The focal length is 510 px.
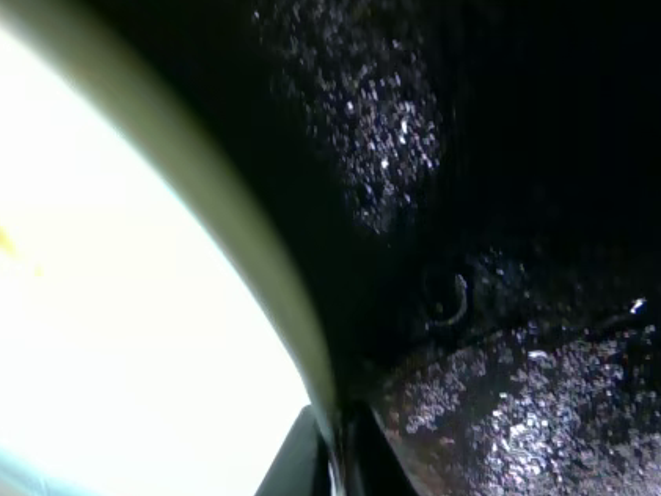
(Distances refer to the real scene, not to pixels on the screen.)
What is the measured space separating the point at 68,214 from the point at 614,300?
103 millimetres

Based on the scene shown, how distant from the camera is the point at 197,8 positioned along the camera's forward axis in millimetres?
71

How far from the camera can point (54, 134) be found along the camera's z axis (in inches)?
3.73

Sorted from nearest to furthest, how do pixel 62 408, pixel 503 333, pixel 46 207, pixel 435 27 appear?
pixel 435 27
pixel 503 333
pixel 46 207
pixel 62 408

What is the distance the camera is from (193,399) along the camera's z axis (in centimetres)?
12.9

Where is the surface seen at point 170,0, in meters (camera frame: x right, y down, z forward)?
(-0.023, -0.035, 0.072)

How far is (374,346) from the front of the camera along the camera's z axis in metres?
0.096

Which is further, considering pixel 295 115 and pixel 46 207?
pixel 46 207

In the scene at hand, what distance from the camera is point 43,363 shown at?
0.148 metres

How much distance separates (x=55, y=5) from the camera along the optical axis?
0.078 m

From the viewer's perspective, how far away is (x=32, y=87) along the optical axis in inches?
3.53

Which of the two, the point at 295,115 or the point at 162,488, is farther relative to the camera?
the point at 162,488

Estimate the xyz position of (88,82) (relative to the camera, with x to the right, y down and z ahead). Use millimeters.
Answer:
(-41, -28, 85)

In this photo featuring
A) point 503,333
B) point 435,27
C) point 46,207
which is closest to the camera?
point 435,27

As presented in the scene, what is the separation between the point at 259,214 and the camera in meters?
0.088

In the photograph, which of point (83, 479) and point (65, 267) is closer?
point (65, 267)

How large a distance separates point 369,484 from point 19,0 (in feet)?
0.293

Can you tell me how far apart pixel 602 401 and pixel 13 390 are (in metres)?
0.173

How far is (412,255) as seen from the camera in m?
0.081

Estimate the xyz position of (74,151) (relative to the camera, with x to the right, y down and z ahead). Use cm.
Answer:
(-4.8, -1.8, 9.5)

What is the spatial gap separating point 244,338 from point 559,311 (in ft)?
0.205

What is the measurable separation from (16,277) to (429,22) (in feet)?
0.390

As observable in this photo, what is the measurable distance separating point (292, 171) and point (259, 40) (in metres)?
0.020
